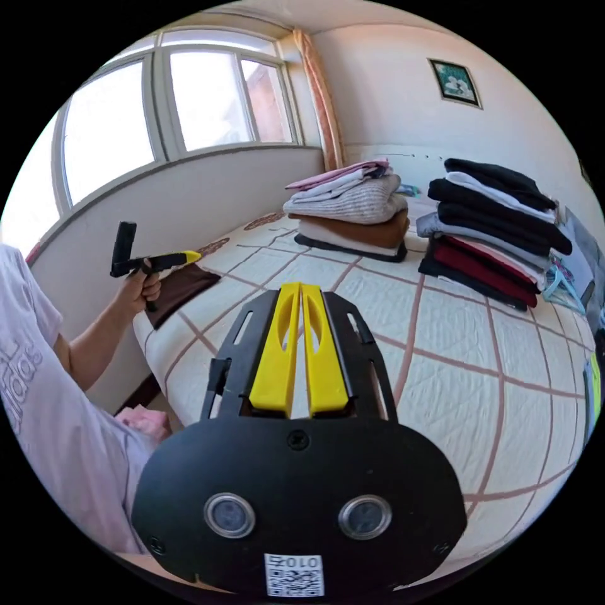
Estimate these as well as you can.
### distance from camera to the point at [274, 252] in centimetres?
61.9

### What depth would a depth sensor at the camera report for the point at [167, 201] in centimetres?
64.1

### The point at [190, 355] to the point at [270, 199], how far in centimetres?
120.6

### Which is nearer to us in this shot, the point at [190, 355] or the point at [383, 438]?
point at [383, 438]

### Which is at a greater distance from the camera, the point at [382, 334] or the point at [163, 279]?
point at [163, 279]

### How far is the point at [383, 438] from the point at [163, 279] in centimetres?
88.0

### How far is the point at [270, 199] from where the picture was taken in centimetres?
112.6

